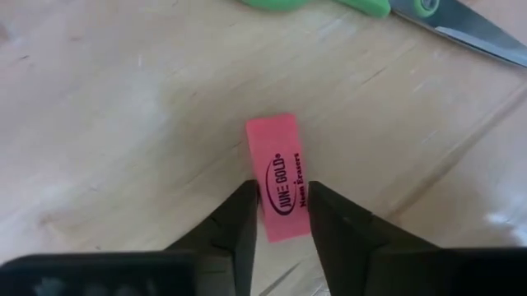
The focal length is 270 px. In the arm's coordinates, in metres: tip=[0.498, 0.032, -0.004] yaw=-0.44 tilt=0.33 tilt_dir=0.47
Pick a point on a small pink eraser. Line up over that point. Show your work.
Small pink eraser: at (275, 146)
Spot straight below the gripper: (287, 192)
Gap right in the image ≈ -0.007 m
Gap up in the image ≈ 0.020 m
Image right, in the arm's axes = (cos(yaw), sin(yaw)) = (cos(-0.44), sin(-0.44)) = (0.905, -0.426)
Image up, in the arm's axes = (-sin(yaw), cos(yaw)) = (0.426, 0.905)
Move = gap right * image right + gap up * image up = -0.007 * (0.905, -0.426) + 0.020 * (0.426, 0.905) = (0.002, 0.021) m
Goal = tip + move = (0.498, 0.032) + (0.002, 0.021) = (0.500, 0.053) m
Distance to move = sqrt(0.002^2 + 0.021^2) = 0.021 m
Lined up already (within 0.02 m)? 0.021 >= 0.02, so no
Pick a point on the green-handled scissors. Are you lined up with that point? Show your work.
Green-handled scissors: at (443, 16)
Spot straight below the gripper: (287, 192)
Gap right in the image ≈ 0.064 m
Gap up in the image ≈ 0.072 m
Image right, in the arm's axes = (cos(yaw), sin(yaw)) = (cos(-0.44), sin(-0.44)) = (0.905, -0.426)
Image up, in the arm's axes = (-sin(yaw), cos(yaw)) = (0.426, 0.905)
Move = gap right * image right + gap up * image up = 0.064 * (0.905, -0.426) + 0.072 * (0.426, 0.905) = (0.089, 0.038) m
Goal = tip + move = (0.498, 0.032) + (0.089, 0.038) = (0.587, 0.070) m
Distance to move = sqrt(0.089^2 + 0.038^2) = 0.097 m
Lined up (within 0.02 m)? 0.097 >= 0.02, so no
